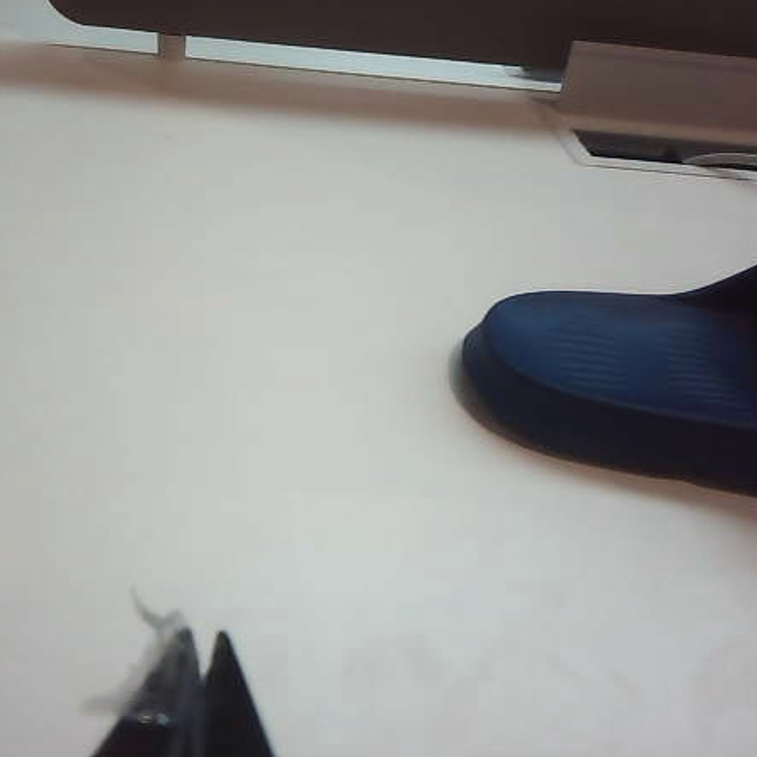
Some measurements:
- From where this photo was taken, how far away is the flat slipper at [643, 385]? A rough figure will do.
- 12 inches
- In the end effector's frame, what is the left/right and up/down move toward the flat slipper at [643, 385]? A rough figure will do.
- right 6 inches, down 3 inches
